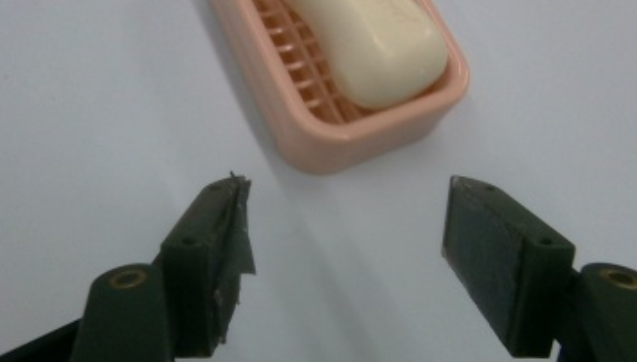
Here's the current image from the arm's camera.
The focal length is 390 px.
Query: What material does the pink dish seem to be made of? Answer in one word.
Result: Plastic
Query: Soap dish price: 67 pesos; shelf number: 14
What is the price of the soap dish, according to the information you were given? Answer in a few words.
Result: 67 pesos
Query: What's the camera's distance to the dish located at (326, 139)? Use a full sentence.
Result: Relative to the camera, the dish located at (326, 139) sits at a depth of 0.147 m.
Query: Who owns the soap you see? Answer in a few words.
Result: Can't tell from the photo
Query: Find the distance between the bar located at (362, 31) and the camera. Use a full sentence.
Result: Judging by eye, the bar located at (362, 31) is 0.149 m from the camera.
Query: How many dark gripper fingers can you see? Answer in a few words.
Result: Two fingers
